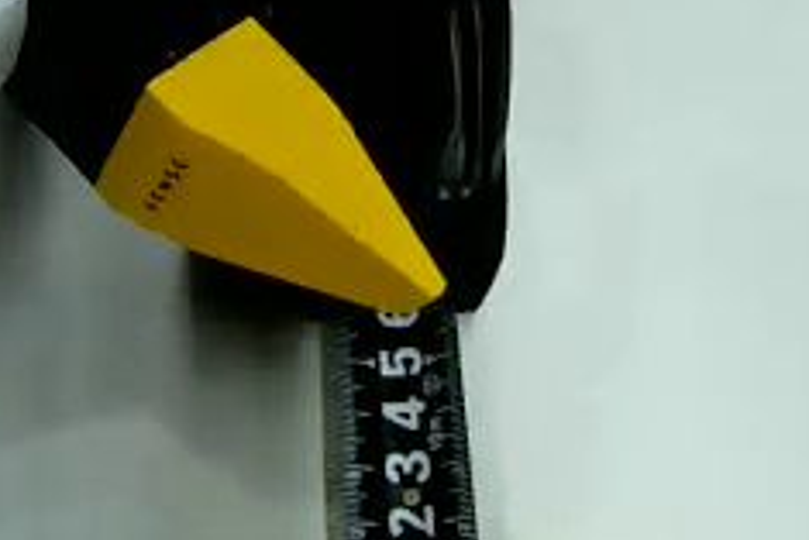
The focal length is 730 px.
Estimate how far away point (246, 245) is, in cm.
10.5
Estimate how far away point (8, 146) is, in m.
0.184
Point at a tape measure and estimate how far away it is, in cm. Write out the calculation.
Location: (404, 517)
Opposite edges: (334, 483), (471, 473)
Span in pixels = sqrt((471 - 334)**2 + (483 - 473)**2) = 137 px
Actual span ~ 2.2 cm
Depth = focal length * actual span / span in pixels = 730 * 2.2 / 137 = 11.7 cm
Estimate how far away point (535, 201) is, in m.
0.167
